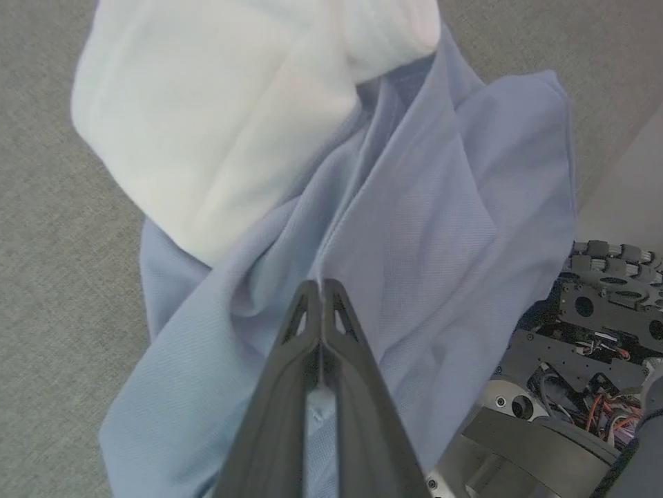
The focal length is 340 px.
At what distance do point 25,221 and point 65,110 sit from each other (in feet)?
0.189

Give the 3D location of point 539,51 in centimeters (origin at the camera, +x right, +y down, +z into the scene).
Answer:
(13.6, -13.0, 21.7)

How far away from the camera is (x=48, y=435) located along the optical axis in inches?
5.60

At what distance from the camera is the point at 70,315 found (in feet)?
0.490

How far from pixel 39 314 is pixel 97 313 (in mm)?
24

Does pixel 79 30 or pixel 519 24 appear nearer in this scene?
pixel 79 30

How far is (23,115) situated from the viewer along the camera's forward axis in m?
0.160

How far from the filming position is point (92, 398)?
0.147 meters

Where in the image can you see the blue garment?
(431, 221)

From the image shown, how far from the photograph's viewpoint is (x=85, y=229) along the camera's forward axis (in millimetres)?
155

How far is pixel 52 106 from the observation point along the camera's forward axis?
163 millimetres

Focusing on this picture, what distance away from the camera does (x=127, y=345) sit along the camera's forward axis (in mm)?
152

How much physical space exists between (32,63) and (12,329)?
0.134 m

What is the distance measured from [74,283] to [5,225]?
0.138 feet

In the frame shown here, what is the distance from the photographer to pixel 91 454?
0.144m

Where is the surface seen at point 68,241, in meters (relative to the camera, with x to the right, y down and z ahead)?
(-0.120, -0.004, 0.153)

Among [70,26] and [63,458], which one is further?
[70,26]
